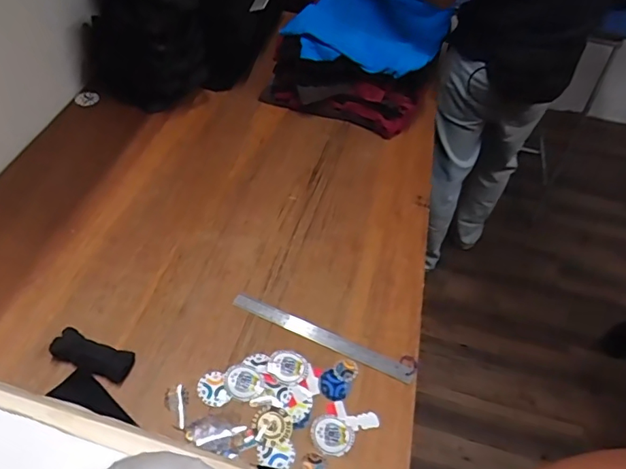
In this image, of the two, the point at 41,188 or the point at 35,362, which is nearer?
the point at 35,362

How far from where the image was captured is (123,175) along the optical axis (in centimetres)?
105.5

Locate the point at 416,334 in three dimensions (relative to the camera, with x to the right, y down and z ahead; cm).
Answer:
(18.1, 17.5, 88.9)

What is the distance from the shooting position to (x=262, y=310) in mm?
870

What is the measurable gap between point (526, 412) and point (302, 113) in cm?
123.5

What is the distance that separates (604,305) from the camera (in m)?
2.00

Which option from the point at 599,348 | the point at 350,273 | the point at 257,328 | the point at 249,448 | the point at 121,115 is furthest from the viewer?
the point at 599,348

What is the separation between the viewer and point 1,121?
38.86 inches

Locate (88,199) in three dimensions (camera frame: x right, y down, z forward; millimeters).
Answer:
(-473, -74, 1019)

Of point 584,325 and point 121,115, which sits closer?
point 121,115

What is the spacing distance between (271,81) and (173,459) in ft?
3.21

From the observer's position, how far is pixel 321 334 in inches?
33.91

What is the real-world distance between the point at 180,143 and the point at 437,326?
118.8 centimetres

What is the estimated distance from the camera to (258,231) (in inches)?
39.20

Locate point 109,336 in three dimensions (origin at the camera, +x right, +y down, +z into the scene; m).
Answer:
(-0.337, 0.169, 0.804)

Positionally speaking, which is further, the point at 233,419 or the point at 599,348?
the point at 599,348

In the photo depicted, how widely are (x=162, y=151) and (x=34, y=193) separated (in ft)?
0.92

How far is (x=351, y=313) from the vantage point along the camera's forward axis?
91.0 centimetres

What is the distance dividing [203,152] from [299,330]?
0.50 m

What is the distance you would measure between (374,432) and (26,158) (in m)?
0.90

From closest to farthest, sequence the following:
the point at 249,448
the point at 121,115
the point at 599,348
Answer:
the point at 249,448, the point at 121,115, the point at 599,348

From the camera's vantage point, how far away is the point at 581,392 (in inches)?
71.84

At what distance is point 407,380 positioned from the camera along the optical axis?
830 millimetres
